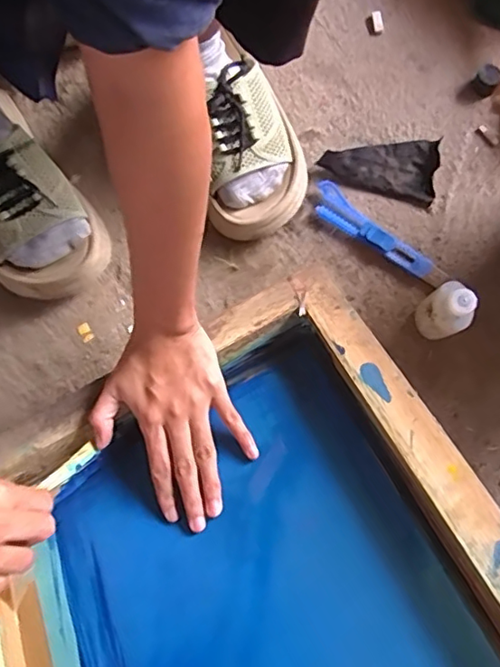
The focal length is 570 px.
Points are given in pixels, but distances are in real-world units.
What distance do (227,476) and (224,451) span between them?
0.77 inches

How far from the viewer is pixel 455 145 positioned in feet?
1.76

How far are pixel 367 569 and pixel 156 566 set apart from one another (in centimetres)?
15.7

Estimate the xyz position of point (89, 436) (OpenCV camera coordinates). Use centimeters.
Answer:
(-12.8, 8.1, 48.7)

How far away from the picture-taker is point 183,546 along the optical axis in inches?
17.96

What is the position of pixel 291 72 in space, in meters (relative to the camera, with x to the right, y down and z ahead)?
(0.043, -0.272, 0.562)

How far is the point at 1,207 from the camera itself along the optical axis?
1.638 ft

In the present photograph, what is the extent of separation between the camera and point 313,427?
0.48 metres

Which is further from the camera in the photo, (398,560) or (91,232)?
(91,232)

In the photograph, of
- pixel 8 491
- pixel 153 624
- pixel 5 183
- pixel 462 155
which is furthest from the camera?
pixel 462 155

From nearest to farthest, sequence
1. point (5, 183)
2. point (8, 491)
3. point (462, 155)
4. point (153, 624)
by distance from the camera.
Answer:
point (8, 491) → point (153, 624) → point (5, 183) → point (462, 155)

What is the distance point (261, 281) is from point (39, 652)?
0.33 metres

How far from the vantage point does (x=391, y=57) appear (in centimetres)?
55.9

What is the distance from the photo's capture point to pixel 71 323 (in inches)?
21.51

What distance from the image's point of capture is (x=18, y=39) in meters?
0.44

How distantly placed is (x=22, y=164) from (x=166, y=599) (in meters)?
0.37

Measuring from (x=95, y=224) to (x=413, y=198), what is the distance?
303 mm

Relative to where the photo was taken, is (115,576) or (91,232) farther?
(91,232)

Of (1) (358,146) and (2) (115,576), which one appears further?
(1) (358,146)

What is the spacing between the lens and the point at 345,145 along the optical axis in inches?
21.50

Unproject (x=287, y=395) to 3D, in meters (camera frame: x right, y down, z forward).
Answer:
(0.034, 0.051, 0.492)

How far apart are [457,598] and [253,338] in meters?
0.24

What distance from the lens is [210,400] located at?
0.47 meters
